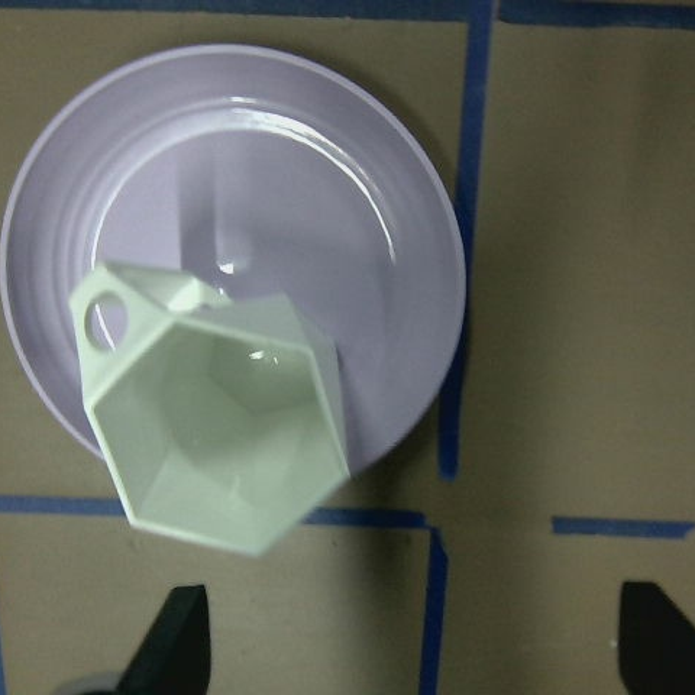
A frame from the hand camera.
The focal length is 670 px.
Should you shift left or right to be lined up with the plate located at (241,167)?
Answer:
Left
What's the approach-axis offset to the plate from the fingertips in inches?
Answer:
6.2 inches
up or down, end-effector frame, gripper line to the plate, how far
In inches, please.
Answer:
Up 4.9 inches
